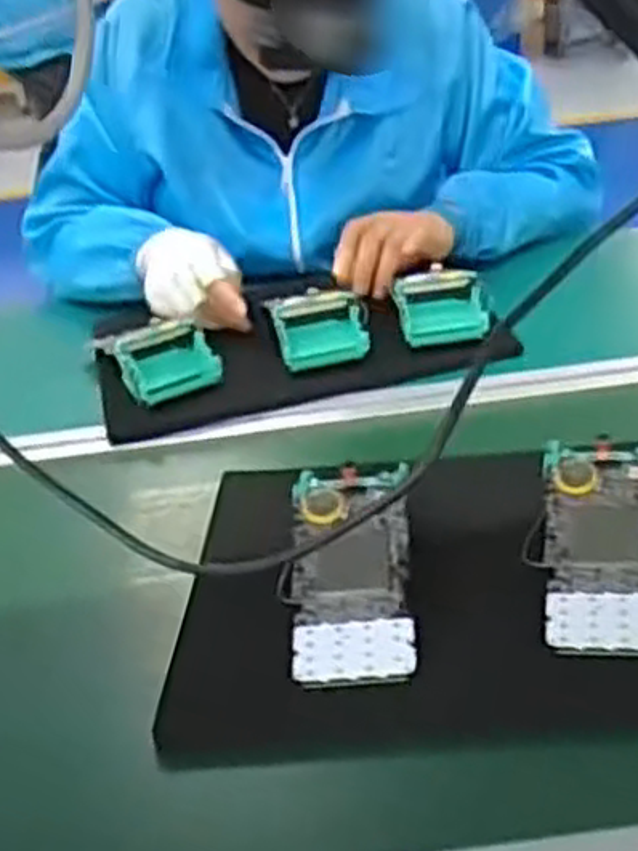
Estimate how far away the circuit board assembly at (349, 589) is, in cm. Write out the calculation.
Edges: (344, 467), (356, 686)
True size ≈ 12.8 cm
Apparent size = √((356 - 344)² + (686 - 467)²) = 219 px
Focal length ≈ 1070 px
Distance from the camera = focal length · true size / apparent size = 1070 · 12.8 / 219 = 62.5 cm
